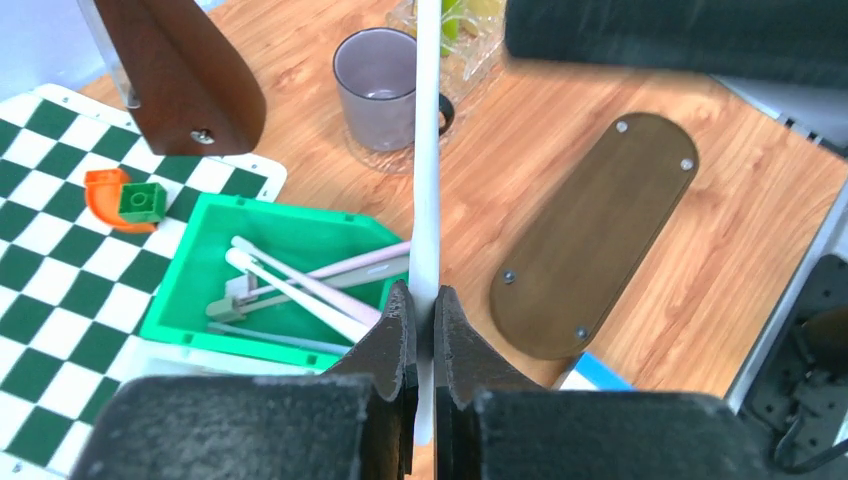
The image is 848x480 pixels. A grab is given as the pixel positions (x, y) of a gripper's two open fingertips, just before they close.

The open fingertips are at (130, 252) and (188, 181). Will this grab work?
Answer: Yes

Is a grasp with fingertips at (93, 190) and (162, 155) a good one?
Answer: No

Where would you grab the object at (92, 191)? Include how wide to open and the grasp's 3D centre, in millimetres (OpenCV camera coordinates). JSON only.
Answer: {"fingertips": [[83, 201], [178, 199]], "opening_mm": 90, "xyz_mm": [-291, -43, 414]}

